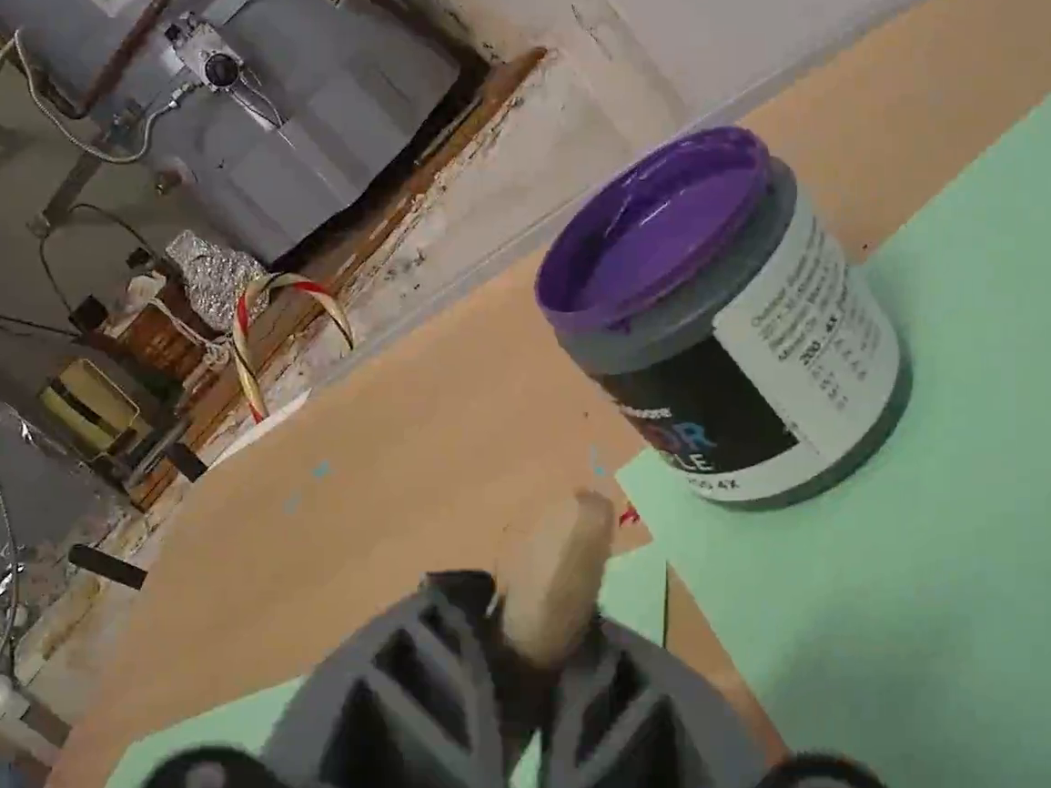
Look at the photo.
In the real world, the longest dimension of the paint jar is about 4 inches.
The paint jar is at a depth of 8 inches.
